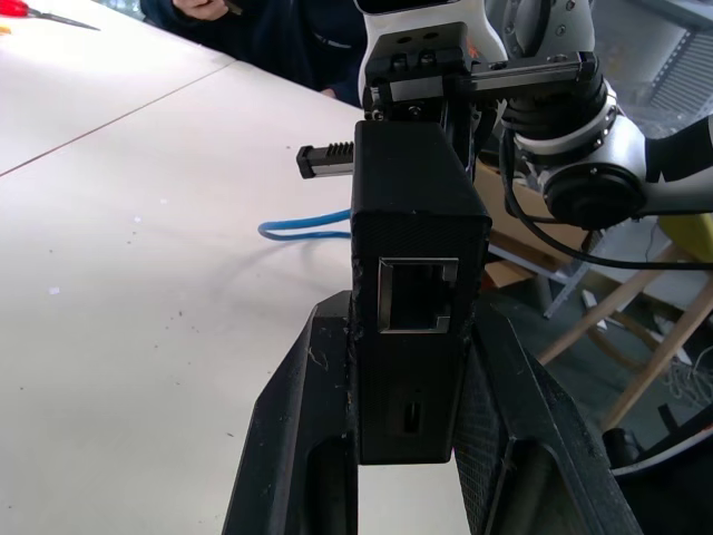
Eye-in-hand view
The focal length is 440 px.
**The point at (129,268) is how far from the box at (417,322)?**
Approx. 10.6 inches.

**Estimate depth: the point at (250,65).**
Approx. 29.6 inches.

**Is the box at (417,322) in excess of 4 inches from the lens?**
No.

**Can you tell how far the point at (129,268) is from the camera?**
Approx. 11.4 inches.

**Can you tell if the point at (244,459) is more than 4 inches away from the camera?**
No.

